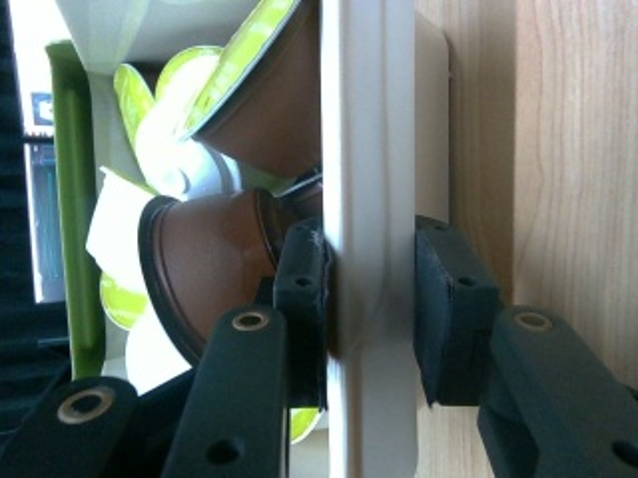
Question: Say the depth of the white tray @ column 367, row 150. A rough figure will do.
Answer: approximately 0.08 m

Question: How far away from the viewer does point column 435, row 140 sit? A rough figure will do.
Answer: approximately 0.12 m

Question: please estimate depth for point column 473, row 389
A rough figure will do.
Answer: approximately 0.08 m

